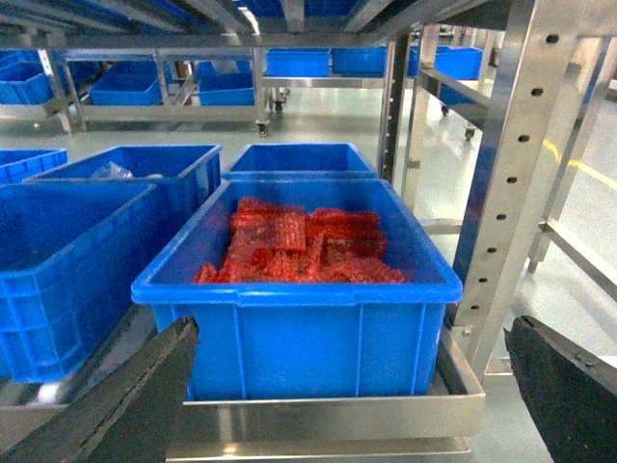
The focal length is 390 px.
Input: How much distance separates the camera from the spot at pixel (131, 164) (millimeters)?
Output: 1261 mm.
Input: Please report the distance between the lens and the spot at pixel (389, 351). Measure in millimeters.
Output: 436 mm.
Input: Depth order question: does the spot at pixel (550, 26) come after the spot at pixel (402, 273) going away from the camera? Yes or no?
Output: No.
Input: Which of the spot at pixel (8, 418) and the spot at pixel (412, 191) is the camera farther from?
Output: The spot at pixel (412, 191).
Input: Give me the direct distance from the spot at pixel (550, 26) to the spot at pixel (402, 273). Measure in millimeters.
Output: 357 mm.
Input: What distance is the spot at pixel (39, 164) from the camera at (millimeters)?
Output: 1123 mm.
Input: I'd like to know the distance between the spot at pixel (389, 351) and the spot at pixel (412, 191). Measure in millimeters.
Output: 764 mm.
